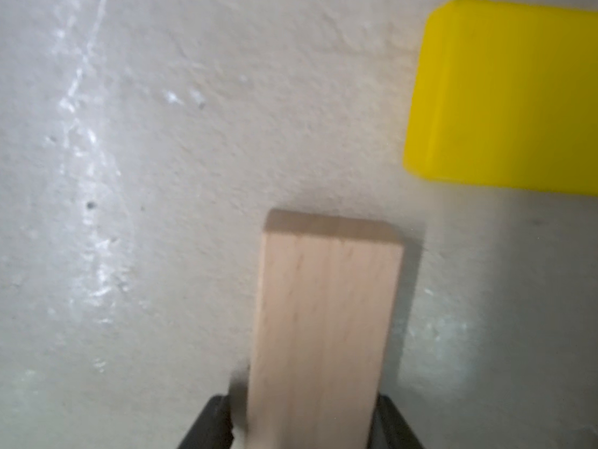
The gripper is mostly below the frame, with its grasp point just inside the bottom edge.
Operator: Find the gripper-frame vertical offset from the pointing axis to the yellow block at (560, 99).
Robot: Up: 7.6 cm.
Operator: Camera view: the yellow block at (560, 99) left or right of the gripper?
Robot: Right.
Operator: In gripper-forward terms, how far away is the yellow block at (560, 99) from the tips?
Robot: 0.6 cm.
